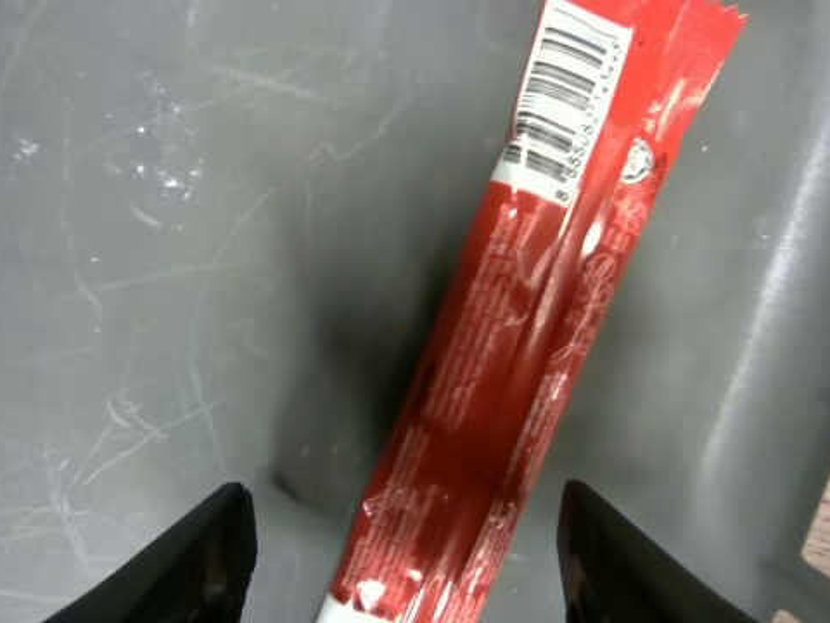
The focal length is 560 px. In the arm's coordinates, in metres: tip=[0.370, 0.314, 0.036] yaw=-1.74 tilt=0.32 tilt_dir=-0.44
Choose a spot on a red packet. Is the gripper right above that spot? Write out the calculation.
Red packet: pixel (443, 502)
Where the gripper would land: (397, 491)
Offset right in the image ~ 0.008 m
Offset up in the image ~ -0.002 m
Image right, in the arm's axes = (cos(yaw), sin(yaw)) = (cos(-1.74), sin(-1.74)) = (-0.168, -0.986)
Image up, in the arm's axes = (-sin(yaw), cos(yaw)) = (0.986, -0.168)
Move = offset right * image right + offset up * image up = 0.008 * (-0.168, -0.986) + (-0.002) * (0.986, -0.168) = (-0.003, -0.008) m
New position = tip + move = (0.370, 0.314) + (-0.003, -0.008) = (0.367, 0.306) m
Length of the move = sqrt((-0.003)**2 + (-0.008)**2) = 0.009 m
Lined up (within 0.02 m)? 0.009 < 0.02, so yes
